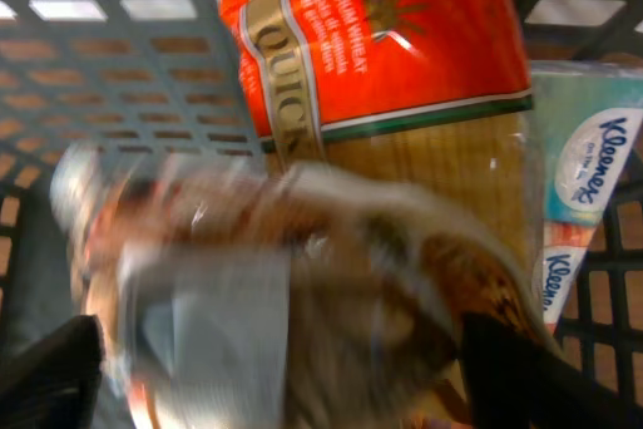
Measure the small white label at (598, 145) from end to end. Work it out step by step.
Real span ≈ 3.5 cm
Edge pixels: (570, 208), (615, 108)
Span in pixels = √((615 - 570)² + (208 - 108)²) = 110 px
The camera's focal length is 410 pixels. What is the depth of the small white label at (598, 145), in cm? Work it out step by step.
Depth = focal length · real span / span in pixels = 410 · 3.5 / 110 = 13.0 cm
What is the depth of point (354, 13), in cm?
10.8
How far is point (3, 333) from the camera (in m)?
0.284
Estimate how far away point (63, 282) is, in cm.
30.5
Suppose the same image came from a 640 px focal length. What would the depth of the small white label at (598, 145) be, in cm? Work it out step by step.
Depth = focal length · real span / span in pixels = 640 · 3.5 / 110 = 20.4 cm
